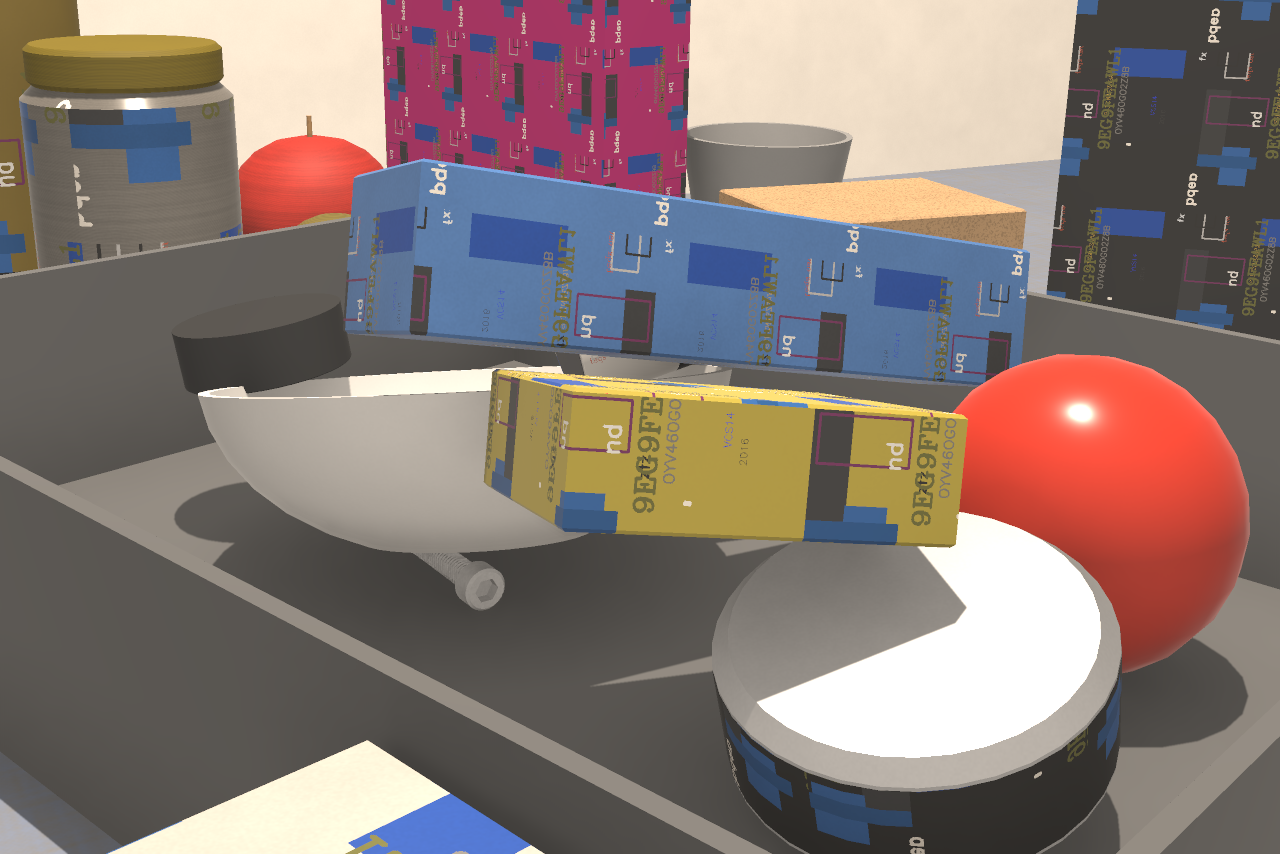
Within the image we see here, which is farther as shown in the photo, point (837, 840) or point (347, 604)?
point (347, 604)

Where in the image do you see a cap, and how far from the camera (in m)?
(262, 343), 0.448 m

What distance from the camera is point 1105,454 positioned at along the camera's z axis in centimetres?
35.3

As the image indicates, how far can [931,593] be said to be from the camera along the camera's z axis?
327mm

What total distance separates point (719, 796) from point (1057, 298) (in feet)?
0.705

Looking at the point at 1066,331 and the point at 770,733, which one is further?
the point at 1066,331

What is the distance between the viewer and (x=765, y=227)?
387mm

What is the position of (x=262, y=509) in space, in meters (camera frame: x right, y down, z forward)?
(-0.121, 0.026, 0.491)

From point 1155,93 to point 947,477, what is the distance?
1.035ft

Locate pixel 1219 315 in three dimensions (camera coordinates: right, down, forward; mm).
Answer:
(222, -43, 586)

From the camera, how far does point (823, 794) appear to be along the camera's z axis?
0.980ft

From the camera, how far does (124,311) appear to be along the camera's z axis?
510mm

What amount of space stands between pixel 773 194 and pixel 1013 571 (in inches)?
11.68

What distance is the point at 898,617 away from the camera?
1.059ft

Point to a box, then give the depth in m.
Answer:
[672, 279], 0.374 m

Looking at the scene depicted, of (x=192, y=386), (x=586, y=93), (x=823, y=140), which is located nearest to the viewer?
(x=192, y=386)

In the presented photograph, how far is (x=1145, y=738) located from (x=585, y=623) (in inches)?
5.78

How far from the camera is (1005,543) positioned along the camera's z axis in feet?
1.106

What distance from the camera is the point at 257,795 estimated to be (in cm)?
22.6
